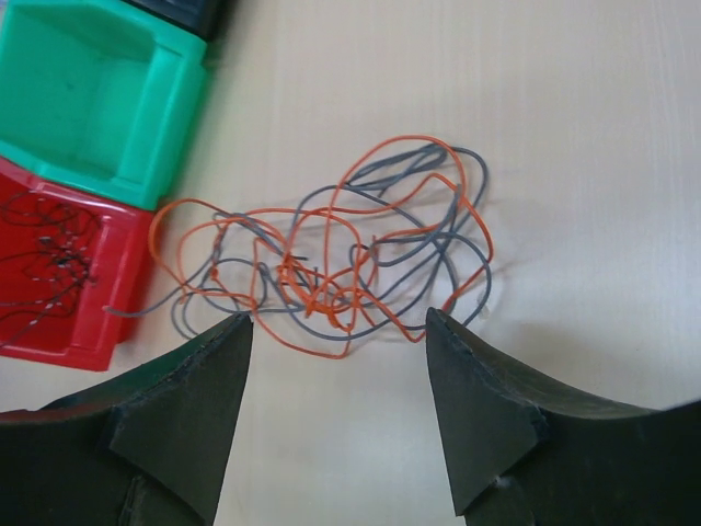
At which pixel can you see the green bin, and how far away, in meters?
(99, 93), 0.394 meters

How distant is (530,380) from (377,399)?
0.145m

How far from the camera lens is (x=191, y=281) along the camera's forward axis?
30.5 centimetres

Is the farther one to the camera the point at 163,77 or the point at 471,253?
the point at 163,77

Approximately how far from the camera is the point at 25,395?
1.362 feet

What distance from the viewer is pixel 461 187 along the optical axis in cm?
20.8

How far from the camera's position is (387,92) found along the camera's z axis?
23.6 centimetres

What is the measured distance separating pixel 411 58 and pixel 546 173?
0.098 metres

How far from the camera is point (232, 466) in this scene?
266mm

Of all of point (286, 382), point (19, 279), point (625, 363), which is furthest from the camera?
point (19, 279)

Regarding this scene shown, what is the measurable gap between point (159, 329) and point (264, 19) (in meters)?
0.232

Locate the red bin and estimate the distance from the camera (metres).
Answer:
(55,274), 0.388 metres

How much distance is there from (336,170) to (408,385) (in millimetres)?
124

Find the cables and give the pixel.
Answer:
(329, 258)

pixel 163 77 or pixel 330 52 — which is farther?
pixel 163 77

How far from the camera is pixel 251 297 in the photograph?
0.271 meters

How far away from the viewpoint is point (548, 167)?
0.619ft

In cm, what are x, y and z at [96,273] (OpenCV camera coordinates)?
(-17.5, 0.5, 29.4)

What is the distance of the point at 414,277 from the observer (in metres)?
0.216

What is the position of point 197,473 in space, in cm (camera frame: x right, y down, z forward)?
(-3.5, 4.7, 9.6)
